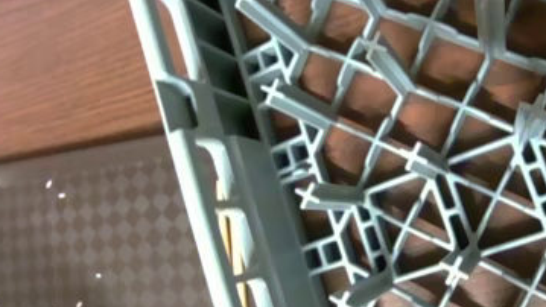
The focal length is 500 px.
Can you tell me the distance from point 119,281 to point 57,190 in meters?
0.10

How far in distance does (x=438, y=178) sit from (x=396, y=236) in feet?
0.14

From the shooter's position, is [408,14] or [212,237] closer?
[212,237]

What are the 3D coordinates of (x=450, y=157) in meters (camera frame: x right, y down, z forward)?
(0.103, 0.002, 0.276)

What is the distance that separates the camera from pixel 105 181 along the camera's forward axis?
398 mm

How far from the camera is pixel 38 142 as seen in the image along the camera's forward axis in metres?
0.44

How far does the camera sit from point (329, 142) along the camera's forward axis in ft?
1.04

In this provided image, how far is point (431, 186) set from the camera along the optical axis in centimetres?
27.4

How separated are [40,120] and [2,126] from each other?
44 millimetres

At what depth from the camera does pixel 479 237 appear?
26.2 cm

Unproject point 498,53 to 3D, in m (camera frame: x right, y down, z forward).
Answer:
(0.125, -0.055, 0.264)

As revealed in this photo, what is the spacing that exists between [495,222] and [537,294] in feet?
0.15

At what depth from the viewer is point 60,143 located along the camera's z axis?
42.9 centimetres

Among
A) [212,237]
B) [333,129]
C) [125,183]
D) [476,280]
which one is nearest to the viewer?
[212,237]

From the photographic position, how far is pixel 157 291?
14.46 inches

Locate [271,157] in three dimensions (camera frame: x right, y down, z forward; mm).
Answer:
(0, 3, 320)

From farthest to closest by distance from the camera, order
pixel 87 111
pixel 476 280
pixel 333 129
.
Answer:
pixel 87 111 → pixel 333 129 → pixel 476 280

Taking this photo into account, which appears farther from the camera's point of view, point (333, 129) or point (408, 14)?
point (333, 129)

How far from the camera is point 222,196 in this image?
0.897ft

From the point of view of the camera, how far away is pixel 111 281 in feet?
1.27

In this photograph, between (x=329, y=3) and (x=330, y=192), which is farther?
(x=329, y=3)

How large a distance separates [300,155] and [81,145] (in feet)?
0.64

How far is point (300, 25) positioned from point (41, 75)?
0.778ft
